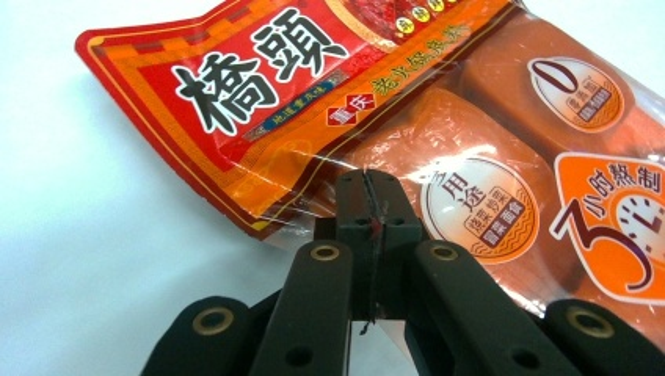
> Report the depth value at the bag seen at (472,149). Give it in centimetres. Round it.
The distance from the camera to the bag seen at (472,149) comes out to 11 centimetres.
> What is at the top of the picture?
It is a red and orange food package with Chinese writing and a clear plastic section.
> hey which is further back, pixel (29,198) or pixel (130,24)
For pixel (29,198) versus pixel (130,24), the deeper object is pixel (130,24).
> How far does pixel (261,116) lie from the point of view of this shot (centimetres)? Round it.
From where the picture was taken, pixel (261,116) is about 12 centimetres away.
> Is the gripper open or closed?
It looks closed.
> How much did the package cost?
Can't tell from the photo.
